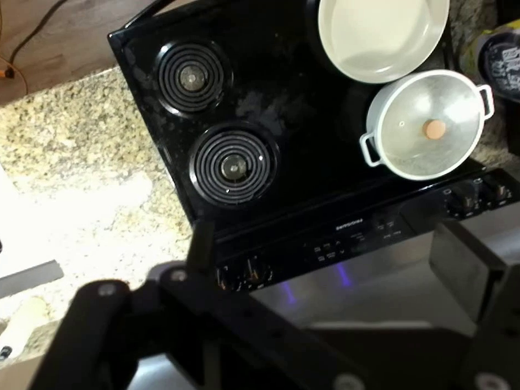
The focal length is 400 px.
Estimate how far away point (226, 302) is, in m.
0.10
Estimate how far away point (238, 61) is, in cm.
92.7
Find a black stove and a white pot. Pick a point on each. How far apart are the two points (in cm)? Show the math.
Black stove: pixel (252, 109), depth ≈ 97.1 cm
White pot: pixel (431, 95), depth ≈ 91.5 cm
Gap across the image ≈ 40.5 cm
Depth gap = 97.1 − 91.5 = 5.6 cm
Distance = √(gap across the image² + depth gap²) = √(40.5² + 5.6²) = 40.9 cm
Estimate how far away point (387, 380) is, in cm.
8.1
